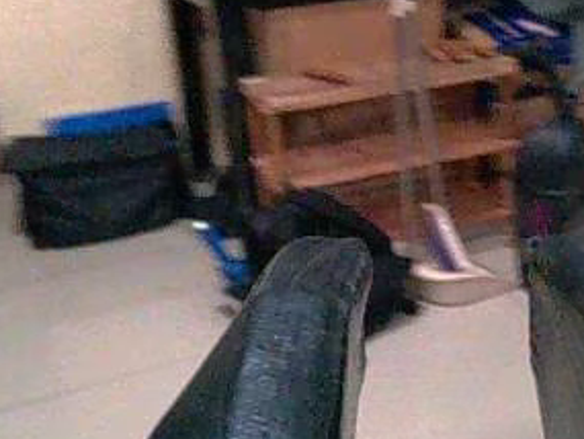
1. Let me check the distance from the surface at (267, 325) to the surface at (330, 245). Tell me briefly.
About 33 mm.
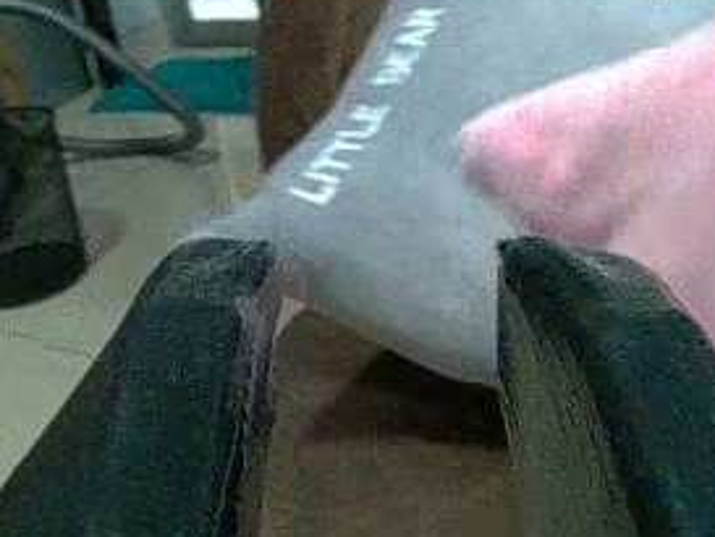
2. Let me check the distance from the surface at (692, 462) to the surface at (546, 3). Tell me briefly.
About 555 mm.
